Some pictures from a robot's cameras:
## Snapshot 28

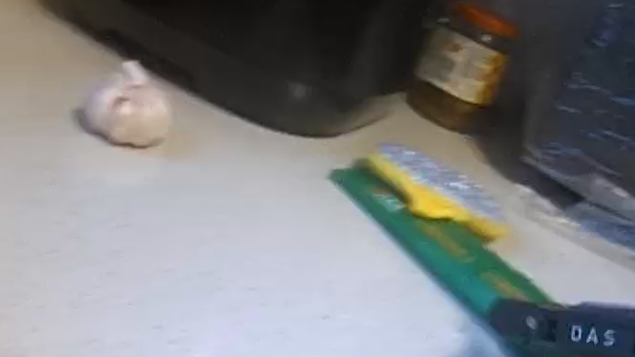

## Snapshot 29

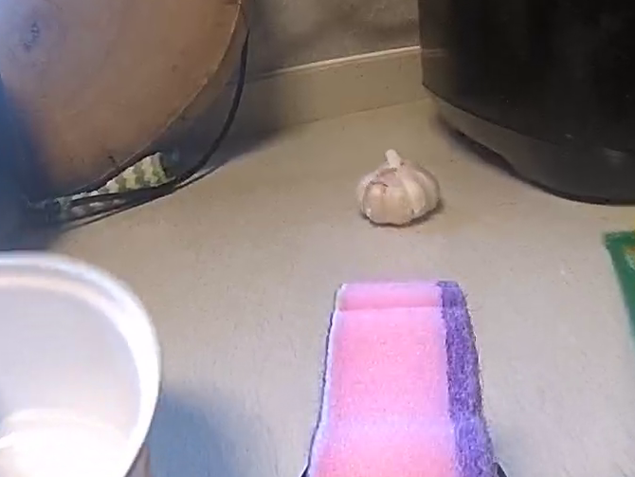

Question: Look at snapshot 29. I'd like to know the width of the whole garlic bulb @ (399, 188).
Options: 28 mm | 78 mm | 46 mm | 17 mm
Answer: 46 mm

